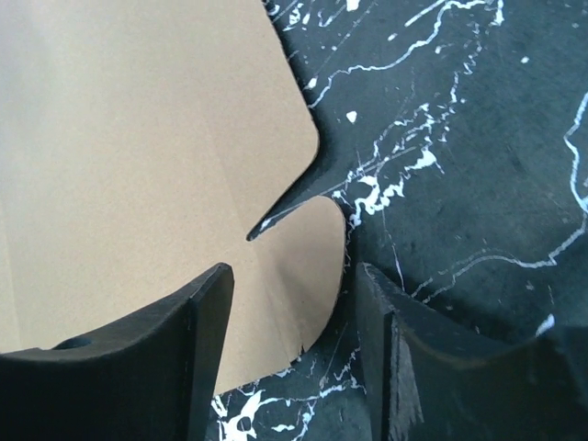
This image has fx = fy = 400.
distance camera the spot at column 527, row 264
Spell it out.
Twelve centimetres

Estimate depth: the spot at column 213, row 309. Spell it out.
Twelve centimetres

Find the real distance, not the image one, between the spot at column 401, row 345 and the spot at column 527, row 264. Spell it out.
Seven centimetres

